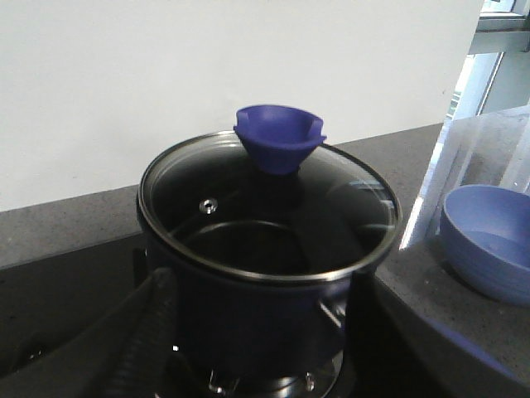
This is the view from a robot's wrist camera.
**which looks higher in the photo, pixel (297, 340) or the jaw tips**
The jaw tips are higher in the photo.

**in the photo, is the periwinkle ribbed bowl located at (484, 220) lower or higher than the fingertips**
The periwinkle ribbed bowl located at (484, 220) is higher in the photo.

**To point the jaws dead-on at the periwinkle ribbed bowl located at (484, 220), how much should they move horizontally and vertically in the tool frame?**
It's 25.3 cm to the right and 13.1 cm down in the gripper's frame.

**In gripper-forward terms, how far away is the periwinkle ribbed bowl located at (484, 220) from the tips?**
About 32.0 cm along the axis.

